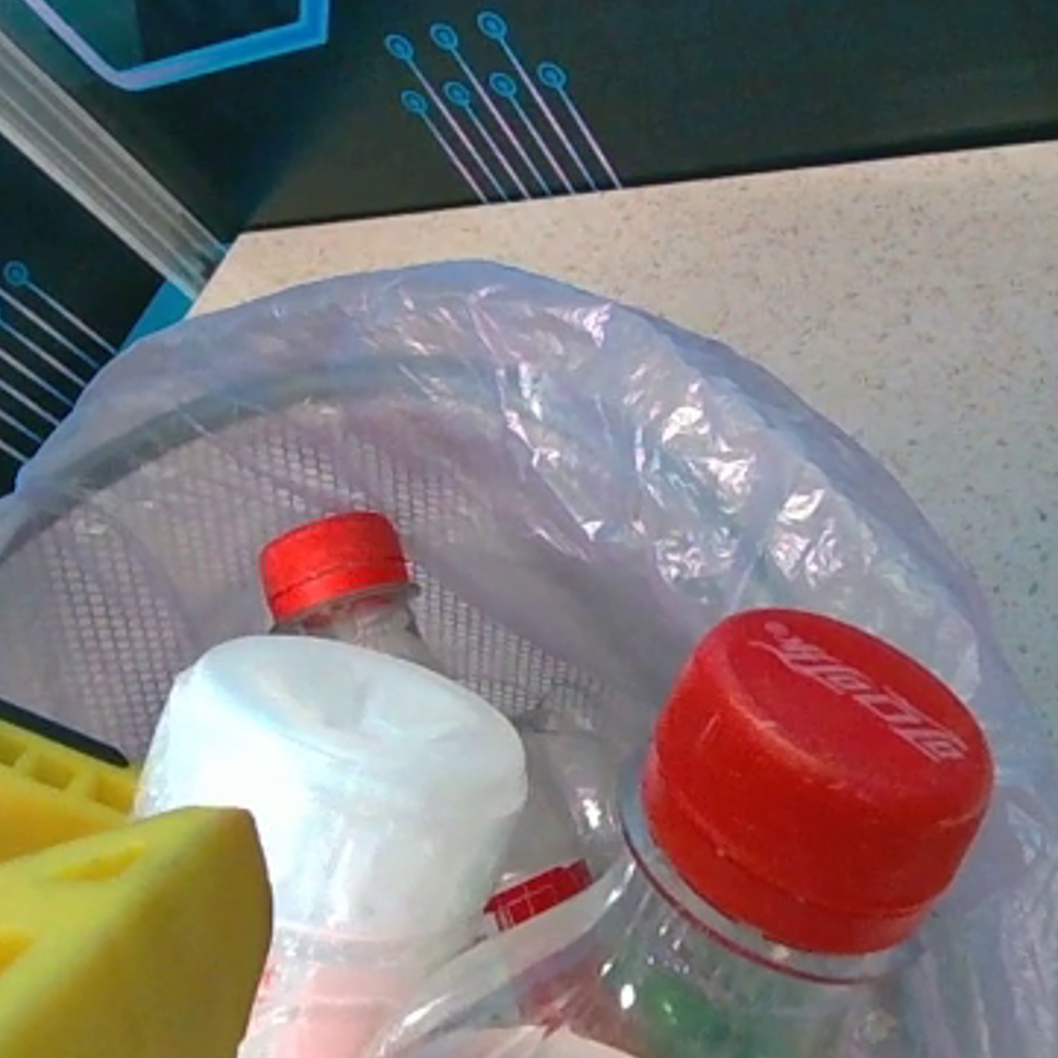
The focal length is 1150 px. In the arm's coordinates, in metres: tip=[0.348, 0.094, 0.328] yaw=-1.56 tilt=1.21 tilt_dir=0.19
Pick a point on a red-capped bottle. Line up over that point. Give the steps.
Red-capped bottle: pixel (813, 783)
Spot straight below the gripper: (749, 908)
Error right in the image ≈ 0.009 m
Error up in the image ≈ 0.007 m
Image right, in the arm's axes = (cos(yaw), sin(yaw)) = (cos(-1.56), sin(-1.56)) = (0.011, -1.000)
Image up, in the arm's axes = (-sin(yaw), cos(yaw)) = (1.000, 0.011)
Move = error right × image right + error up × image up = 0.009 × (0.011, -1.000) + 0.007 × (1.000, 0.011) = (0.007, -0.009) m
Goal = tip + move = (0.348, 0.094) + (0.007, -0.009) = (0.355, 0.085) m
Length of the move = √(0.007² + (-0.009)²) = 0.011 m
Lined up already (within 0.02 m)? 0.011 < 0.02, so yes
